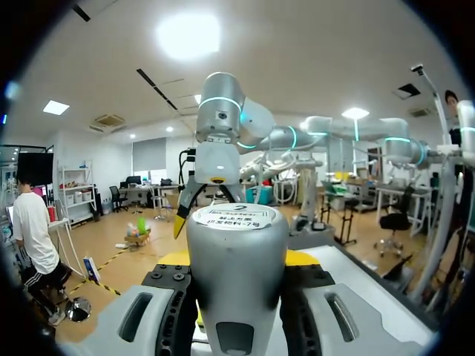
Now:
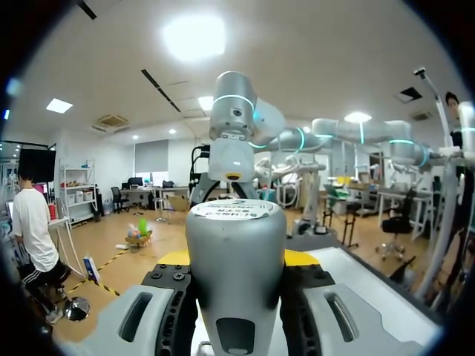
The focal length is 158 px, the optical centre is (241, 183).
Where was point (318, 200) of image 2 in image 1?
[316, 197]
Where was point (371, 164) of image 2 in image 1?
[369, 159]
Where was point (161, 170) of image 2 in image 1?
[159, 168]
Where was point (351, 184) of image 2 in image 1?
[349, 179]
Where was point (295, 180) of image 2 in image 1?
[292, 176]
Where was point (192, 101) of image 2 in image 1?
[189, 98]
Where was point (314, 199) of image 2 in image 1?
[311, 195]
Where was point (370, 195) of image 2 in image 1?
[369, 190]
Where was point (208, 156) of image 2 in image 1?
[193, 160]
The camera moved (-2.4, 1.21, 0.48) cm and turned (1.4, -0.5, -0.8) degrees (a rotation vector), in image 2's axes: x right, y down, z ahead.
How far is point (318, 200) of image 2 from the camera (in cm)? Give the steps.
Match in image 1: (316, 197)
Lens distortion: too large to triangulate
Depth ≈ 216.6 cm
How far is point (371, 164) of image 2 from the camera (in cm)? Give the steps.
Match in image 1: (369, 159)
Lens distortion: too large to triangulate
Depth ≈ 412.8 cm
